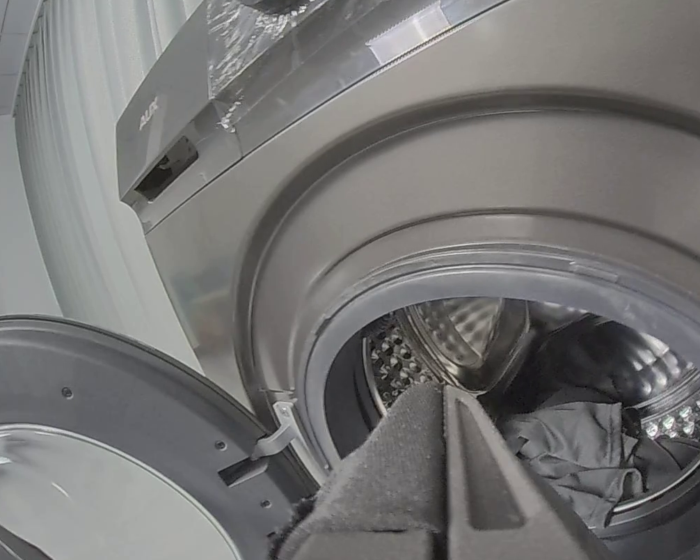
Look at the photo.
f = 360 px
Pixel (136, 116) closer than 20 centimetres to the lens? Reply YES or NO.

NO

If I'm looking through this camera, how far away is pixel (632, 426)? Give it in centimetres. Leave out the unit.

37.2

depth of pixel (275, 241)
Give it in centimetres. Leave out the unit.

24.2

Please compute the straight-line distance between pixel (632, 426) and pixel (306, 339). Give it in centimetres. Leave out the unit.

42.7

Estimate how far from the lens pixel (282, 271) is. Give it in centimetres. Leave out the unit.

25.3

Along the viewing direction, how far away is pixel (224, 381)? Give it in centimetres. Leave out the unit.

36.3

